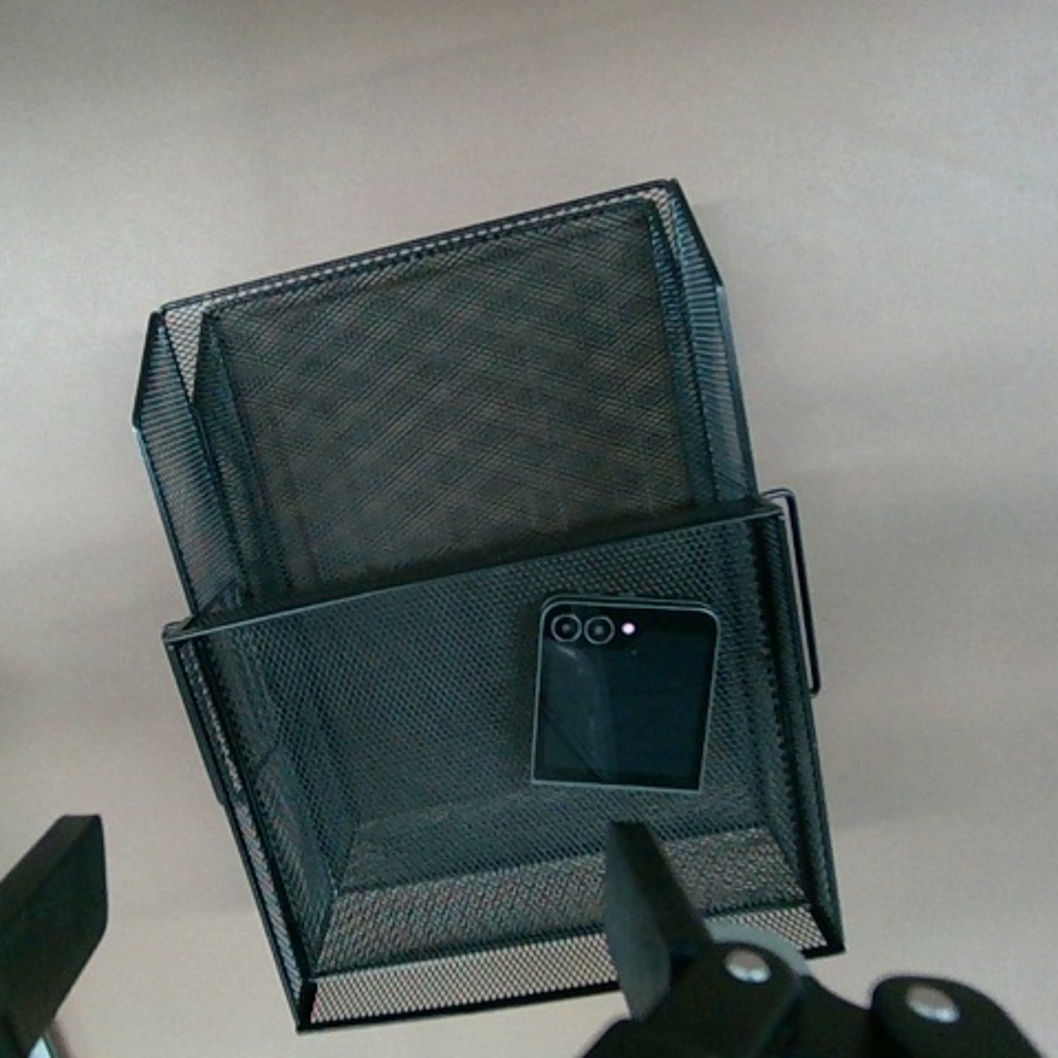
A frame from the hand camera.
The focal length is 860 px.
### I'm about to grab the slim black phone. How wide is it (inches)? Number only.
2.8

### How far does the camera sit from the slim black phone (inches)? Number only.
13.6

